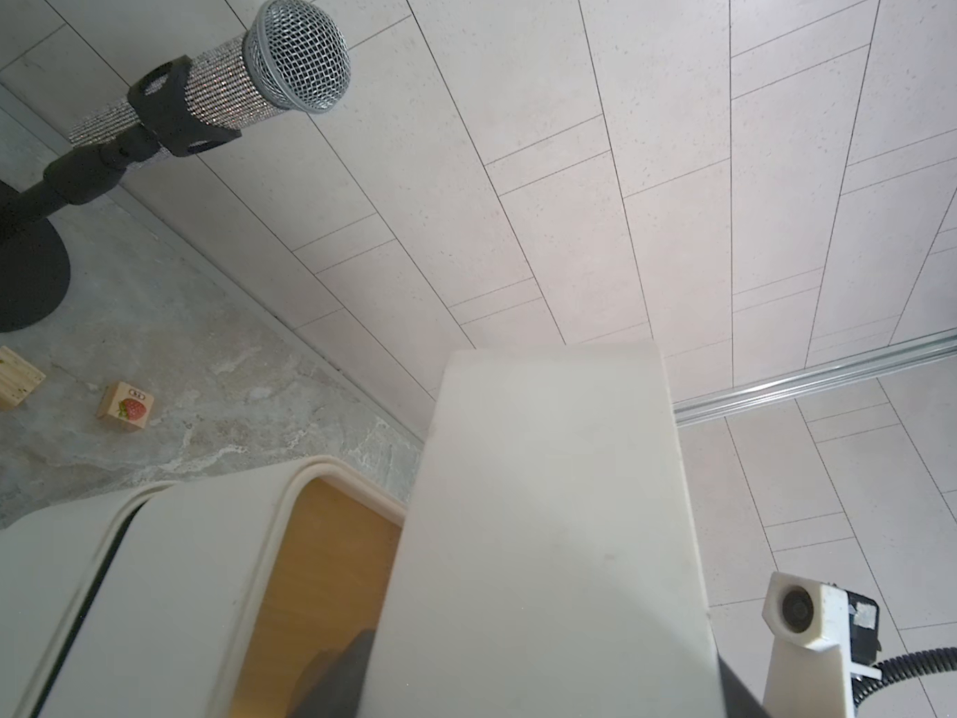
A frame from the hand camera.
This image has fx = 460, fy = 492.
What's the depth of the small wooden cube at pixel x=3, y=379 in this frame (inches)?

about 12 in

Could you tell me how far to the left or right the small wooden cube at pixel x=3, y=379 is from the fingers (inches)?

14 in to the left

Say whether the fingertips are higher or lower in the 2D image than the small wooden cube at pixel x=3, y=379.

lower

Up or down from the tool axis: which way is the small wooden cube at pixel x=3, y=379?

down

